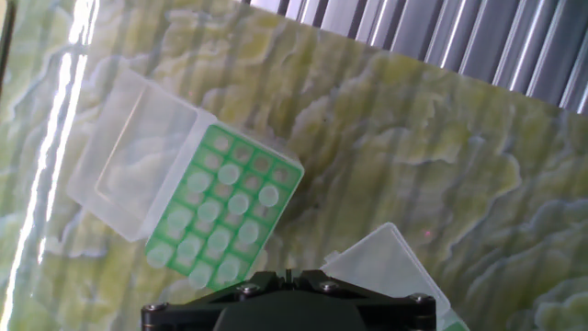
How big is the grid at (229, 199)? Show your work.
True span ≈ 12.4 cm
Endpoints: (188, 279), (259, 143)
Span in the image = √((259 - 188)² + (279 - 143)²) = 153 px
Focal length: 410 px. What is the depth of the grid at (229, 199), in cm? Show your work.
Depth = focal length · true span / span in the image = 410 · 12.4 / 153 = 33.2 cm
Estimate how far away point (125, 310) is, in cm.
48.6
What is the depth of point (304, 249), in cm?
47.6
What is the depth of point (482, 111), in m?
0.455
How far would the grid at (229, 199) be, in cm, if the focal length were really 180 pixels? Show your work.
Depth = focal length · true span / span in the image = 180 · 12.4 / 153 = 14.6 cm
